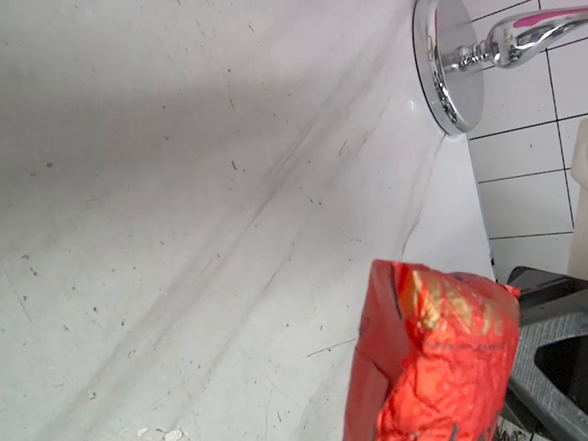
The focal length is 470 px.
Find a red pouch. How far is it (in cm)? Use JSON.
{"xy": [436, 345], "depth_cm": 9.4}
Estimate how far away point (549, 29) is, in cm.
46.0
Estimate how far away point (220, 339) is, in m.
0.24
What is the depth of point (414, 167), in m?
0.45
